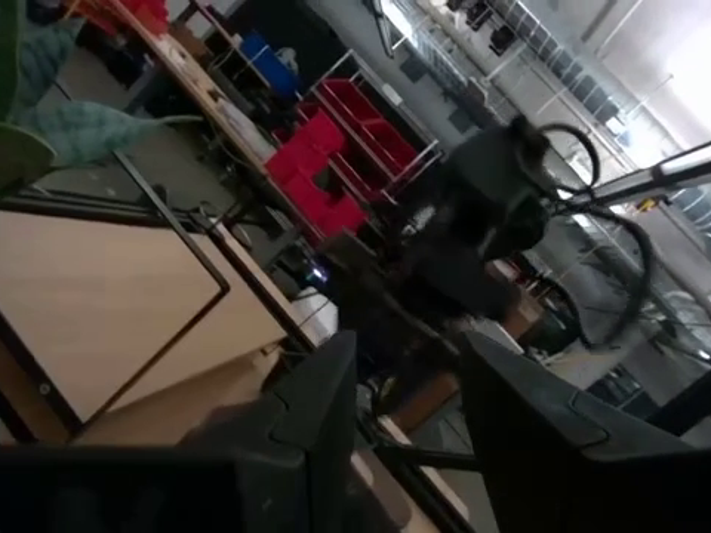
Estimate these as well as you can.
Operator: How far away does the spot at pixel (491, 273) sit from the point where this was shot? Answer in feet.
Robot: 1.2 ft.
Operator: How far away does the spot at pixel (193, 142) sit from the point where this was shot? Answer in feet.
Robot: 14.3 ft.
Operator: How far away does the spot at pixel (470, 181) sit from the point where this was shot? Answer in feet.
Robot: 1.1 ft.
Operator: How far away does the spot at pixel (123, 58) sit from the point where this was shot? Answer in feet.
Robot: 13.1 ft.
